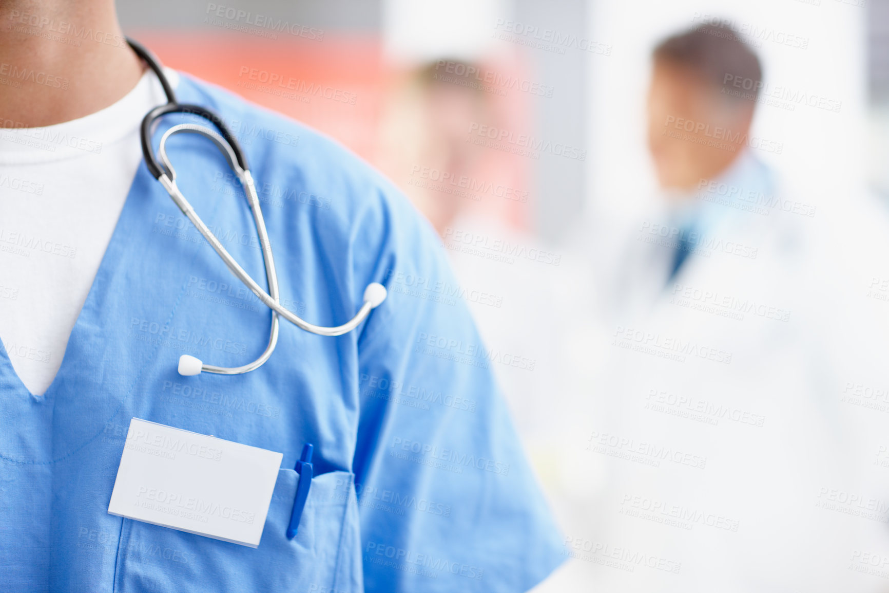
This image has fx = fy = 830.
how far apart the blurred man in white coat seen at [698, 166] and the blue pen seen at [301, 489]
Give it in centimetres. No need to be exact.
86
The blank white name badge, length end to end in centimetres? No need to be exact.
9
